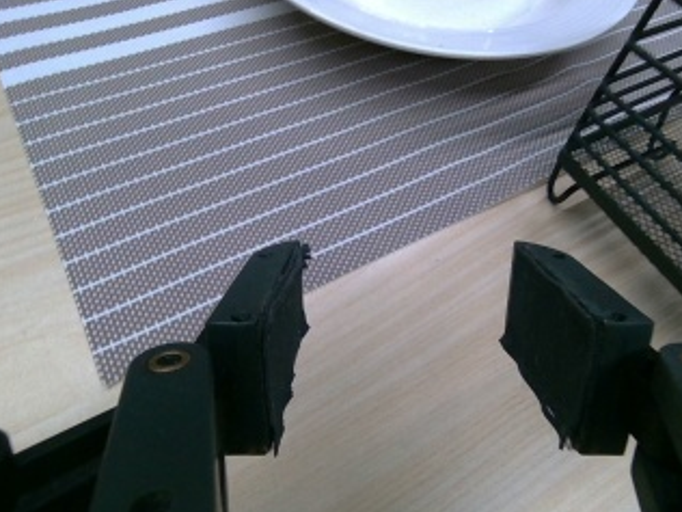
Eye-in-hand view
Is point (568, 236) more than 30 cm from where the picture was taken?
Nope.
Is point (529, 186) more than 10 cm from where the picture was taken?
Yep.
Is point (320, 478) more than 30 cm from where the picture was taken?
Nope.
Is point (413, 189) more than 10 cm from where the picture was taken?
Yep.
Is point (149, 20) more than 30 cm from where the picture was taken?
Nope.
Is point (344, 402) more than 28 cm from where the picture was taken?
Nope.
